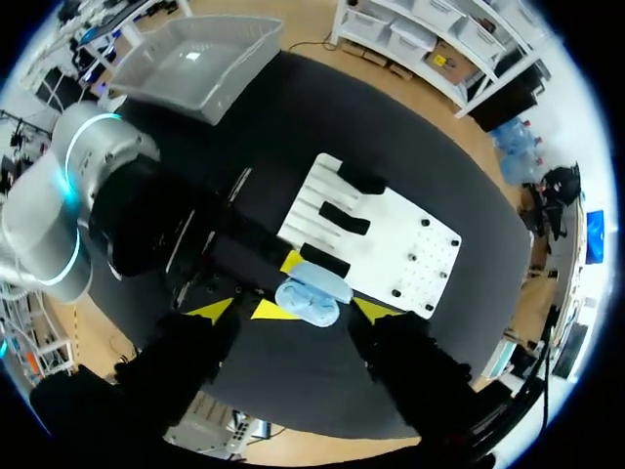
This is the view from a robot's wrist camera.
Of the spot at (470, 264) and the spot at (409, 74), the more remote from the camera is the spot at (409, 74).
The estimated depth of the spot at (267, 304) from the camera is 5.9in.
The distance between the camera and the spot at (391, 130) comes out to 12.0in.
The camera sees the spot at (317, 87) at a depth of 11.9in.
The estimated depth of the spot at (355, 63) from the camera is 44.2in.
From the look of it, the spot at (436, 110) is 44.3in from the camera.
